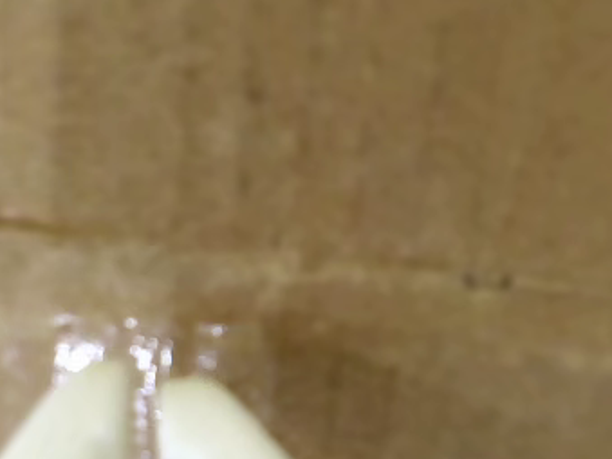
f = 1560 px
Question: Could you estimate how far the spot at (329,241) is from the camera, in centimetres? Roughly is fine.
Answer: 10

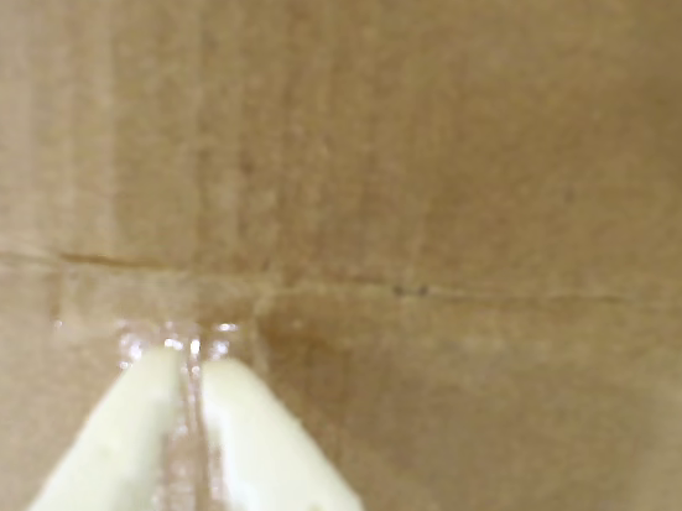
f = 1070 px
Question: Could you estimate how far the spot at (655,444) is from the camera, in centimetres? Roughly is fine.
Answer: 11

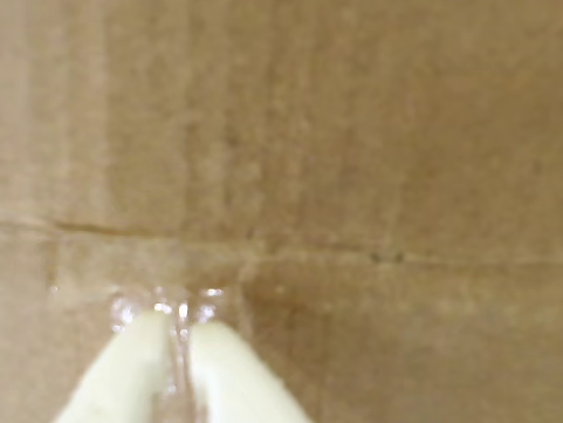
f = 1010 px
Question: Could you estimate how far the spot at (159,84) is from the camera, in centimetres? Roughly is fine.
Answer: 9

